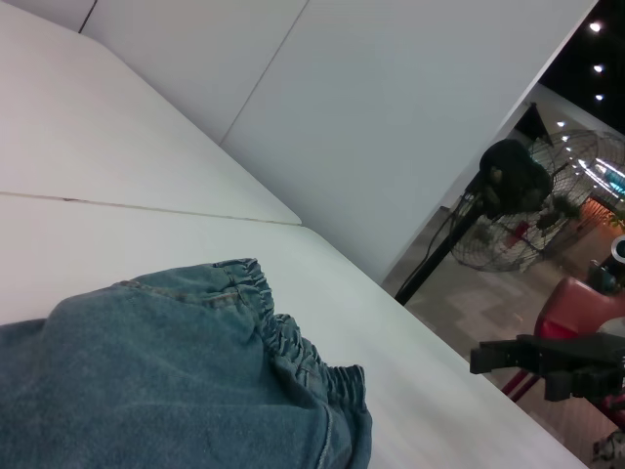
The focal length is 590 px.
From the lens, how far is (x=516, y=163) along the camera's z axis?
1.411 meters

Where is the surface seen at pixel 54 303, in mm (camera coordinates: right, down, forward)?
(-161, 42, 384)

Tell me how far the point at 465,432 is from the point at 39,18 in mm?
933

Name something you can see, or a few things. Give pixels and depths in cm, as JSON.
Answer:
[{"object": "shorts", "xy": [147, 381], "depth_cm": 33.0}, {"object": "black standing fan", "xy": [508, 186], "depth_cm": 143.4}, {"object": "red chair", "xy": [576, 303], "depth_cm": 145.2}]

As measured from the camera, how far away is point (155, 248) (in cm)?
53.5

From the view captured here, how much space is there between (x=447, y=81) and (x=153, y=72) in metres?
0.531

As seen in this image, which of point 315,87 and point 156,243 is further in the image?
point 315,87

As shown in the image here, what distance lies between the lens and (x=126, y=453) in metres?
0.288

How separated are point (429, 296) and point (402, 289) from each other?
1.677 meters

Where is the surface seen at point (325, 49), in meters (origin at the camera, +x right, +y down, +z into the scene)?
(0.032, -0.301, 0.956)

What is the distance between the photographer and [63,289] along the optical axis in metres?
0.402

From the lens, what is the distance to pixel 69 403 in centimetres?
29.3

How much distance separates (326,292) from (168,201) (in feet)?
0.686

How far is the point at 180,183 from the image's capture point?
72.5 centimetres

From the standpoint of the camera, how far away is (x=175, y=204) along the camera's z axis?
0.656 m

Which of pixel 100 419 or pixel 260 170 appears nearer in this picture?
pixel 100 419

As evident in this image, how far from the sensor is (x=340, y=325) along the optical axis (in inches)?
25.12

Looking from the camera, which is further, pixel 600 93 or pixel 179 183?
pixel 600 93
